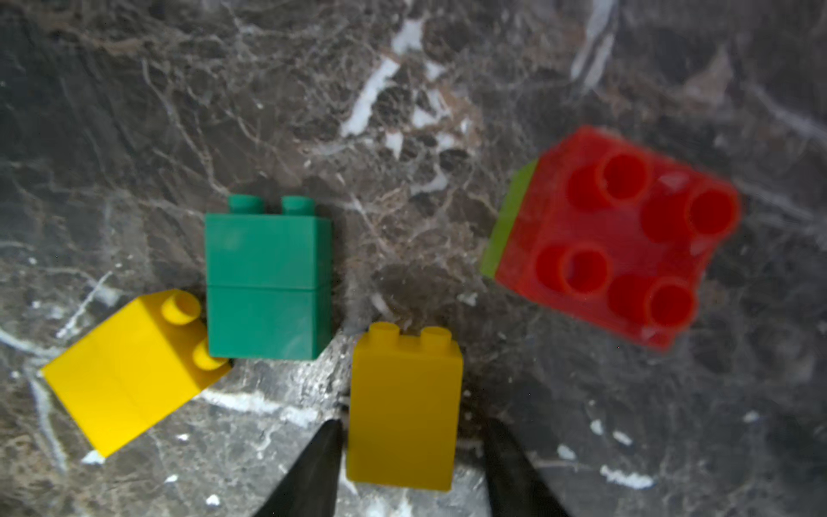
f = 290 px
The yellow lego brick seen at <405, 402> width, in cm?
~3.1 cm

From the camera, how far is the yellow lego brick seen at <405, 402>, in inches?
~3.3 in

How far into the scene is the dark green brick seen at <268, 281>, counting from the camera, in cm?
~8.1 cm

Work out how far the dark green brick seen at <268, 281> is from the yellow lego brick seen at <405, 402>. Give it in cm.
~5.0 cm

